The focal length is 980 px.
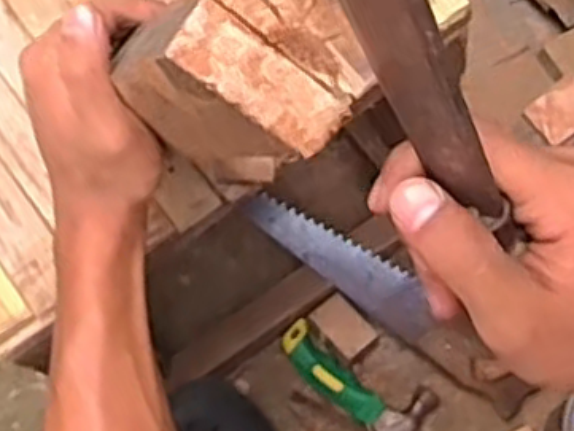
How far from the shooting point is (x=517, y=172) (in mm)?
315

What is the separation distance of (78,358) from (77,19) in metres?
0.149

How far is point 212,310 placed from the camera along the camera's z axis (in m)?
1.014

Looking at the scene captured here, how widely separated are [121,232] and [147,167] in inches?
1.38

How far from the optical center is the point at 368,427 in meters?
0.942

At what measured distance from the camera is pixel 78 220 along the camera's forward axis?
18.33 inches

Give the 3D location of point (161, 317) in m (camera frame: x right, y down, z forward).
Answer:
(-0.128, 0.104, 1.018)

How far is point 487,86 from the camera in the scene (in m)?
1.074

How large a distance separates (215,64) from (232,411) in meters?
0.667

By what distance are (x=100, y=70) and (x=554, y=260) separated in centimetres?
20.9

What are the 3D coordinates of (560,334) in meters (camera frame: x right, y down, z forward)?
(0.090, 0.039, 0.319)

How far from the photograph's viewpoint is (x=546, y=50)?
1.048 m

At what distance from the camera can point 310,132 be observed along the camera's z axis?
0.310 m

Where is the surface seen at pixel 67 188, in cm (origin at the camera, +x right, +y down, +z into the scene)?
(-10.2, -1.3, 46.5)

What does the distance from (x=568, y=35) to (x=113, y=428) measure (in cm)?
76.1

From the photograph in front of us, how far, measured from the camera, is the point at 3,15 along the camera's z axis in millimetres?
673

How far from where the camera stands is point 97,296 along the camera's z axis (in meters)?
0.456

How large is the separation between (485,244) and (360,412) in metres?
0.672
